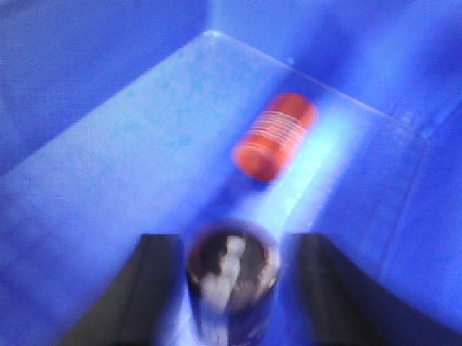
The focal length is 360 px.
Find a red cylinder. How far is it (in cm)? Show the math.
Pixel: (275, 135)
Edges: (256, 120), (294, 150)
Size in the image = √((294 - 256)² + (150 - 120)²) = 48 px
Physical size ≈ 4.5 cm
Depth = focal length · physical size / size in the image = 360 · 4.5 / 48 = 33.8 cm
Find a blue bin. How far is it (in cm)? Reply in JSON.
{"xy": [130, 166], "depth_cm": 33.2}
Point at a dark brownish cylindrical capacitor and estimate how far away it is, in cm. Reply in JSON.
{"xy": [233, 278], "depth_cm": 11.3}
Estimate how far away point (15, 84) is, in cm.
25.9
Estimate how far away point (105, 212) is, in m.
0.303
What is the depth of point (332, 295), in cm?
8.1
